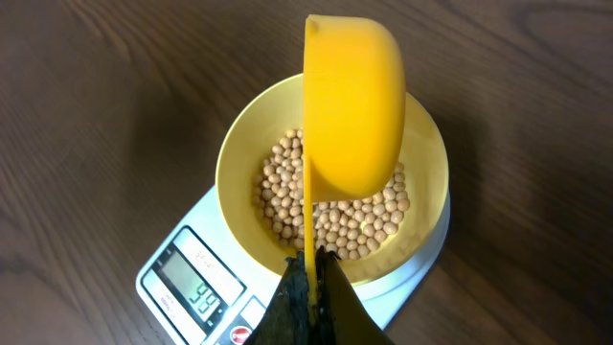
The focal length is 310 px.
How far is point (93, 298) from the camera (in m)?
0.24
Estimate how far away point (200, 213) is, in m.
0.23
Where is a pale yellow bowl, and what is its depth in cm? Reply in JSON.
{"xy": [271, 115], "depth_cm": 19.1}
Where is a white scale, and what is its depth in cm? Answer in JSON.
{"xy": [205, 287], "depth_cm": 21.3}
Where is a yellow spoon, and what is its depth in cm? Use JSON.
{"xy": [354, 73], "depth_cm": 9.4}
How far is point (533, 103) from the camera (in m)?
0.24
